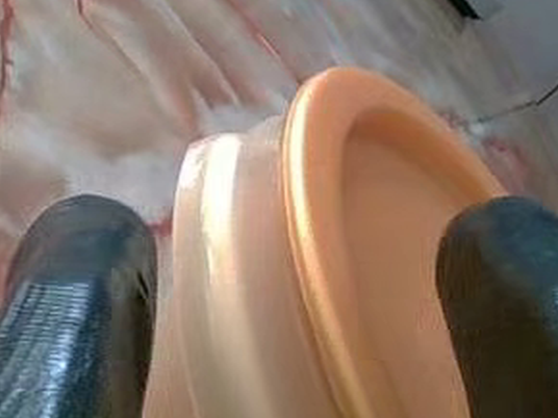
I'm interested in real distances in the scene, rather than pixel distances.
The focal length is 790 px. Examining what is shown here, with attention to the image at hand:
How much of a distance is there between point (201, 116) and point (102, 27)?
38mm

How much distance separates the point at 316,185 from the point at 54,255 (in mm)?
40

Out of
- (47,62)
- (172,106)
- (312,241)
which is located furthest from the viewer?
(172,106)

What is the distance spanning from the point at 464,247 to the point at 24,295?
0.059 m

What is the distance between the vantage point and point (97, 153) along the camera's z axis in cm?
18.4

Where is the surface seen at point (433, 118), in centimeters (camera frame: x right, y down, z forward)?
(3.7, -2.1, 18.8)

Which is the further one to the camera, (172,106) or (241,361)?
(172,106)

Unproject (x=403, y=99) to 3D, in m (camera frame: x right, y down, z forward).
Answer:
(0.028, -0.024, 0.176)

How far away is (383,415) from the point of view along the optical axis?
0.338 feet

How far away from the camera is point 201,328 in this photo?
111mm

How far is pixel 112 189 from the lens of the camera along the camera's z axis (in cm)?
18.2

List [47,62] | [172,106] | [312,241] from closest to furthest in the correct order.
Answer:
[312,241] → [47,62] → [172,106]

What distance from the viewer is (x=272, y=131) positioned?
12.9 cm

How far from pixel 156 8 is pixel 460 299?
16.9 cm

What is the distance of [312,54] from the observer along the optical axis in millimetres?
342

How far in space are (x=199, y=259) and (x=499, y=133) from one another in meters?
0.493

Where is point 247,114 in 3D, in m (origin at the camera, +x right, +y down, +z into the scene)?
(-0.010, -0.031, 0.257)

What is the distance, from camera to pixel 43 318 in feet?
0.245

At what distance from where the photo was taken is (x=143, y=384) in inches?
4.11

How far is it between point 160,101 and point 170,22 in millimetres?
41

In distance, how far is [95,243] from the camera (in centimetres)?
10.0

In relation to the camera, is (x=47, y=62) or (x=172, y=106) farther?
(x=172, y=106)
